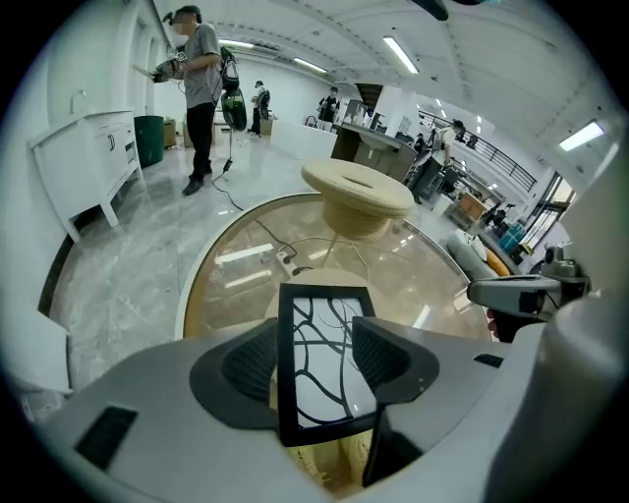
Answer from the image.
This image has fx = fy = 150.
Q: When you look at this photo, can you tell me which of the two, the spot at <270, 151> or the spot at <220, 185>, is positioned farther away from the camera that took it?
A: spot at <270, 151>
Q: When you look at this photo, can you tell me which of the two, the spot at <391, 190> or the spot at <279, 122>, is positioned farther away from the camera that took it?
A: spot at <279, 122>
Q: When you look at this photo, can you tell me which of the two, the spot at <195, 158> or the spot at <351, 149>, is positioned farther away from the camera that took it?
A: spot at <351, 149>
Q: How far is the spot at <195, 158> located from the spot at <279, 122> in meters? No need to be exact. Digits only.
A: 2.4
